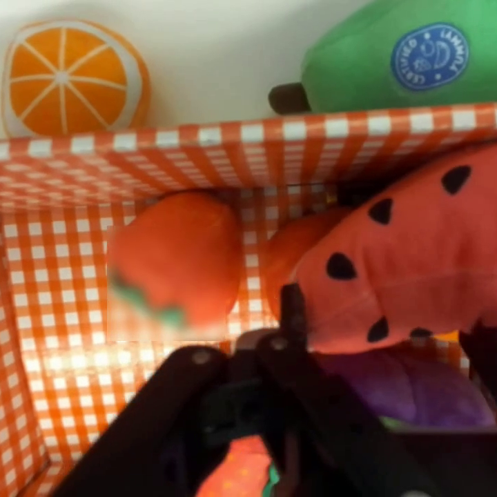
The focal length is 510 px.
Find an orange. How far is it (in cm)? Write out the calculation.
Position in the image: (74, 71)
Edges: (3, 80), (147, 72)
Apparent span = sqrt((147 - 3)**2 + (80 - 72)**2) = 144 px
Actual span ~ 5.1 cm
Distance from the camera = focal length * actual span / apparent span = 510 * 5.1 / 144 = 18.1 cm
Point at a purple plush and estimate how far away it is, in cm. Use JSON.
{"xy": [412, 388], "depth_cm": 19.2}
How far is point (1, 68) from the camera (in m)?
0.215
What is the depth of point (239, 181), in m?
0.189
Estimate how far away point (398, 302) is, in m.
0.133
